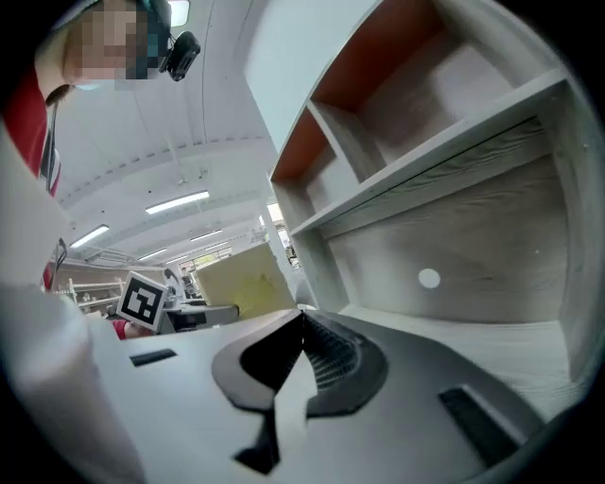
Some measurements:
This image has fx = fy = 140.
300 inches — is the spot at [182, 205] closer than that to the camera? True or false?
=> True
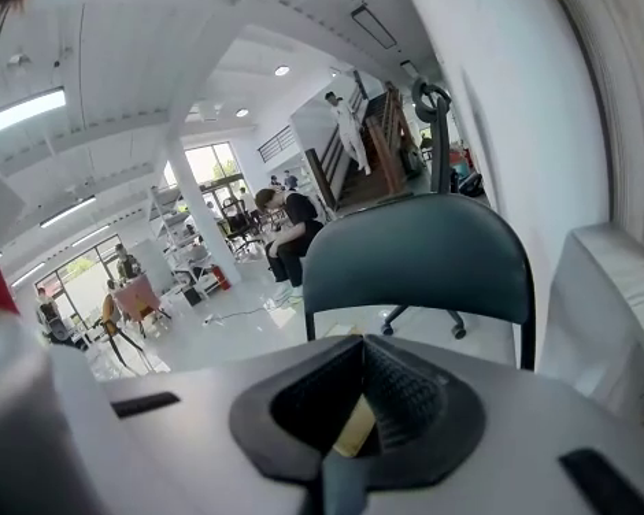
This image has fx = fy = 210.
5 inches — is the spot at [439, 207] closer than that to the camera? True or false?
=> False
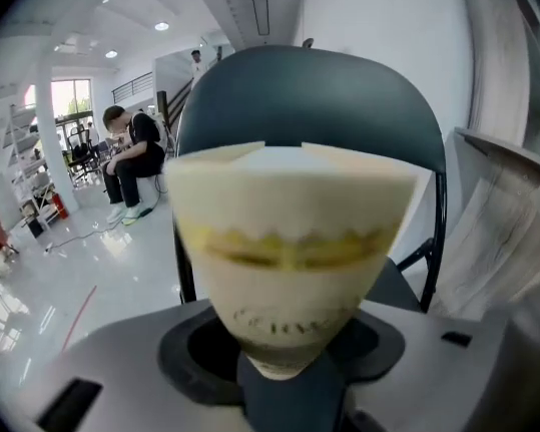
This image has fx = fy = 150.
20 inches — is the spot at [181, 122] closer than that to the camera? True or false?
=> True
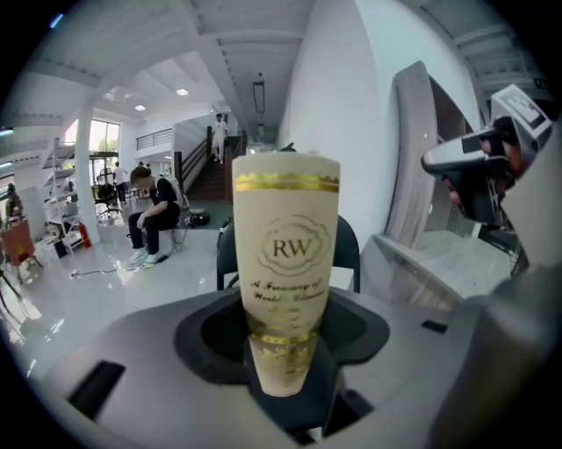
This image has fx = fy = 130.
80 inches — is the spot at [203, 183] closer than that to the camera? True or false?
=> False
